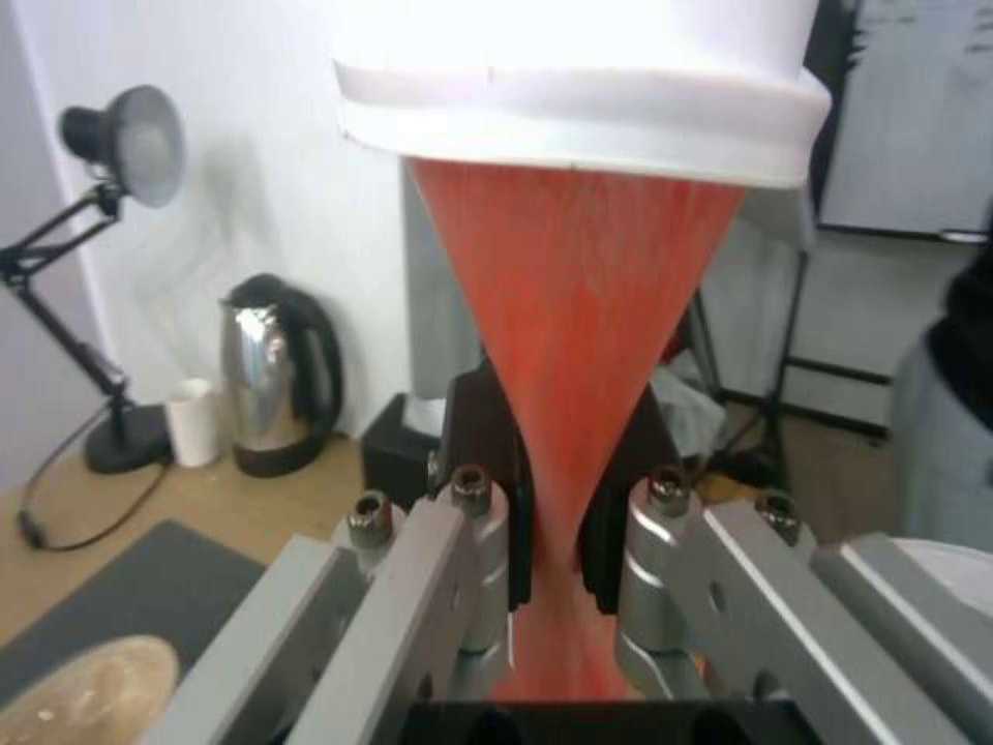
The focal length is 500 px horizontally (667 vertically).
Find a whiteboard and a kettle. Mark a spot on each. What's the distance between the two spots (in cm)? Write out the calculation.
Whiteboard: pixel (911, 161), depth ≈ 191.4 cm
Kettle: pixel (284, 386), depth ≈ 79.2 cm
Gap in the image plane ≈ 203.1 cm
Depth gap = 191.4 - 79.2 = 112.2 cm
Distance = √(gap in the image plane² + depth gap²) = √(203.1² + 112.2²) = 232.0 cm
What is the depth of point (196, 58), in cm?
79.2
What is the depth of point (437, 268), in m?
0.83
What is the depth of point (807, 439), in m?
2.37
